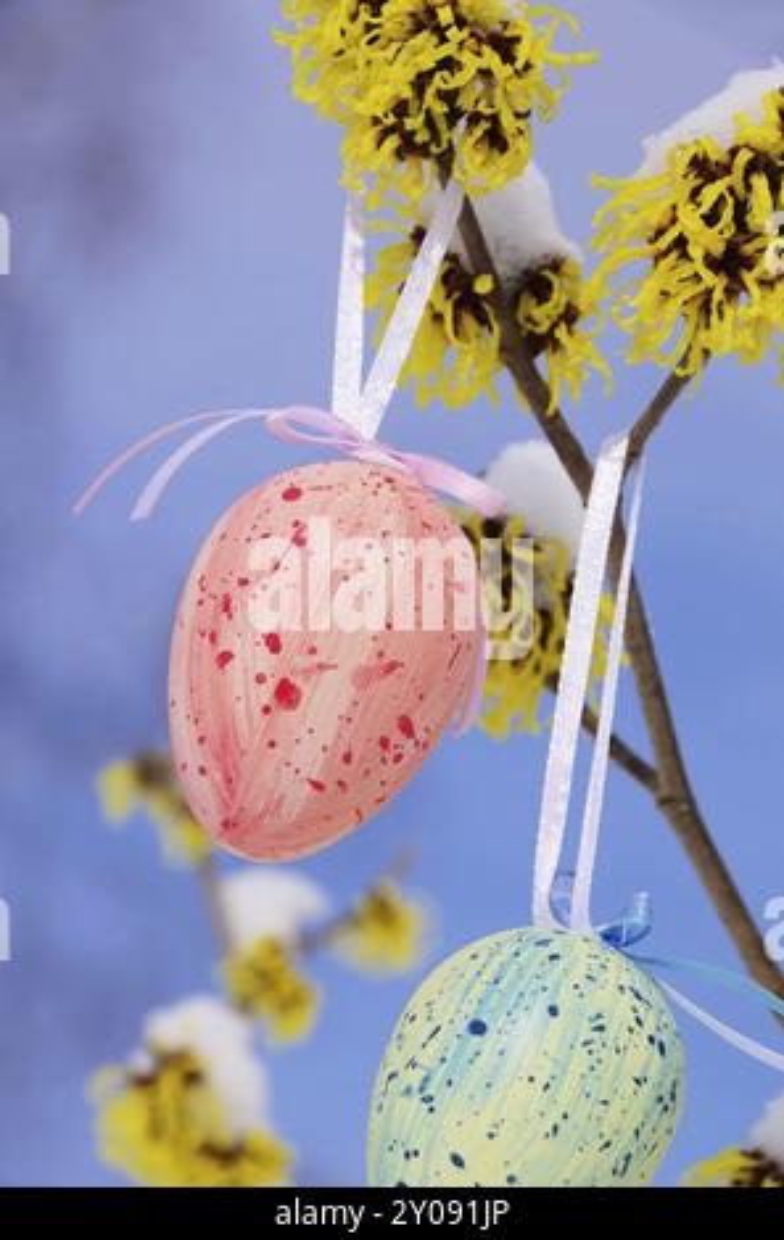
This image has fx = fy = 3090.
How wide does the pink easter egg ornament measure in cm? Approximately 3.9 centimetres.
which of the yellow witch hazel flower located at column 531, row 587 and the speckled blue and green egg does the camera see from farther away That's the yellow witch hazel flower.
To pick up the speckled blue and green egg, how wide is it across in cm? That'd be about 3.9 centimetres.
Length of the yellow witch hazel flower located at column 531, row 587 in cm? Roughly 4.4 centimetres.
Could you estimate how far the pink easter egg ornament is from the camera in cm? Approximately 39.6 centimetres.
